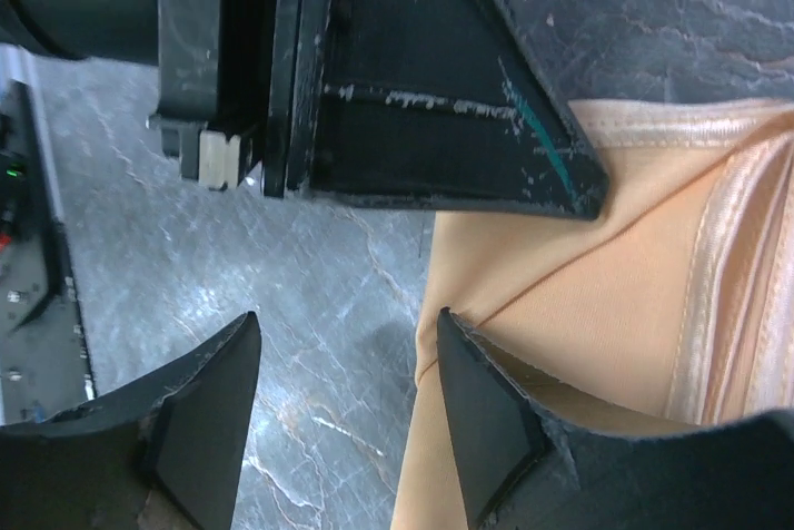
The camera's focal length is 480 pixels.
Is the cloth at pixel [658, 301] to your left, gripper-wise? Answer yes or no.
no
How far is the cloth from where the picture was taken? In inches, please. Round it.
5
